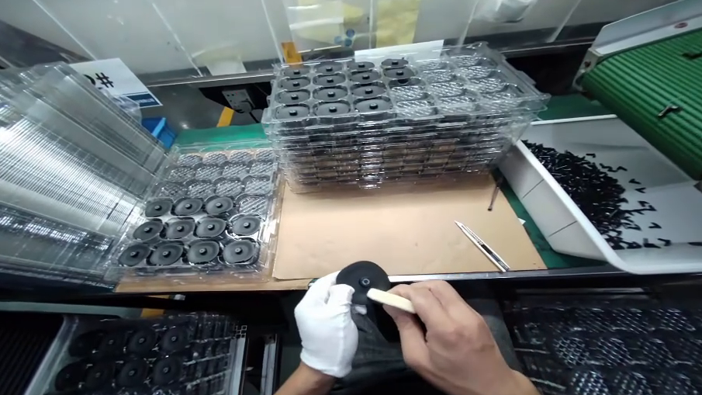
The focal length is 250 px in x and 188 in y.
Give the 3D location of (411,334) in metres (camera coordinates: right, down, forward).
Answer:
(0.058, 0.174, 0.222)

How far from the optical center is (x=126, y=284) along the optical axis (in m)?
0.464

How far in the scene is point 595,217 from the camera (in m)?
0.525

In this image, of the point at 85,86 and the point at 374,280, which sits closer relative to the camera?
the point at 374,280

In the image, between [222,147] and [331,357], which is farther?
[222,147]

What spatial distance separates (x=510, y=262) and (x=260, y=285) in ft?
1.585

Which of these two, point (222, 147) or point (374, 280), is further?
point (222, 147)

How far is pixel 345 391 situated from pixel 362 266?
333 millimetres

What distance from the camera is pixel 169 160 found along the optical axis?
0.669m

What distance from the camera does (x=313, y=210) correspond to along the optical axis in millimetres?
572

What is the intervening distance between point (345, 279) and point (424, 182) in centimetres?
43.7

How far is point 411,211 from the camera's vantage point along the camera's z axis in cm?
56.7

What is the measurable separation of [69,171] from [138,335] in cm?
47.7

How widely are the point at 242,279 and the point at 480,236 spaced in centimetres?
49.3

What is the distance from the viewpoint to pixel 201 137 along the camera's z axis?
2.799 feet

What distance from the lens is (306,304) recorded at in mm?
254

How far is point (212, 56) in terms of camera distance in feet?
2.106

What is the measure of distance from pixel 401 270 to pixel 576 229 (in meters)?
0.300

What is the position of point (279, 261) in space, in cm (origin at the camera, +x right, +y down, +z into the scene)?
(-14.8, 17.5, 49.0)

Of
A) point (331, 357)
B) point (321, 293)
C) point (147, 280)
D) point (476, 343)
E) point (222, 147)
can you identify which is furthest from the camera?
point (222, 147)

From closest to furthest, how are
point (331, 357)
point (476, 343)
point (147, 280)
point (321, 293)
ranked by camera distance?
1. point (476, 343)
2. point (331, 357)
3. point (321, 293)
4. point (147, 280)

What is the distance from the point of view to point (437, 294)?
0.229 m

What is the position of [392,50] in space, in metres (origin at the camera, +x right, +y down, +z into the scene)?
(0.091, -0.441, 0.634)
